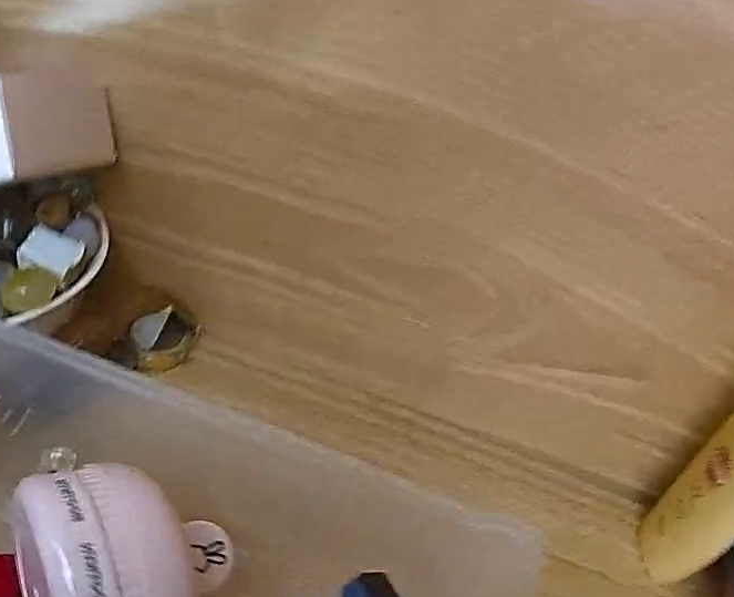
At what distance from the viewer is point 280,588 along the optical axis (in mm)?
199

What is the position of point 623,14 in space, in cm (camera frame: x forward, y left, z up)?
(20.3, -9.1, 9.4)

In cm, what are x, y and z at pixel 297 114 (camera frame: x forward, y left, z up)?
(24.0, 2.2, 6.6)

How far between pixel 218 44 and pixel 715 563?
315mm

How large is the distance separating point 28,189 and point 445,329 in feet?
0.557

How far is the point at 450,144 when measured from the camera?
0.238 m

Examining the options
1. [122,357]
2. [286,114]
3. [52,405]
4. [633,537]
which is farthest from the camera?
[633,537]

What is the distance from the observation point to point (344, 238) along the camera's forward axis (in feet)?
0.865

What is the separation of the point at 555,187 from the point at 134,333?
0.177m

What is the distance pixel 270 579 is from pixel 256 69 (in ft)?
0.564

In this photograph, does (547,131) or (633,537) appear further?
(633,537)

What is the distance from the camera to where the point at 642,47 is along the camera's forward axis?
0.681 ft

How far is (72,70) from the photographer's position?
238mm

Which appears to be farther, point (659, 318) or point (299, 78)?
point (659, 318)

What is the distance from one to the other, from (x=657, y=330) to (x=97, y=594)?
0.228 m

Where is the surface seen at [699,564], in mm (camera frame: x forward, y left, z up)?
(253, -150, -100)

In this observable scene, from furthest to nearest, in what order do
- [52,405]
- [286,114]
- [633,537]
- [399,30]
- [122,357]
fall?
[633,537] > [122,357] > [286,114] > [399,30] > [52,405]

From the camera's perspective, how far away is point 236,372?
0.947 feet

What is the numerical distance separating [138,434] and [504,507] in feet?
0.544

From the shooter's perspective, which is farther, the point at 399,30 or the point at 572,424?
the point at 572,424

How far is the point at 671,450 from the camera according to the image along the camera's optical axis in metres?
0.290

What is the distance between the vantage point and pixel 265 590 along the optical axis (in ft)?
0.658

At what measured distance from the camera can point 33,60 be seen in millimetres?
236
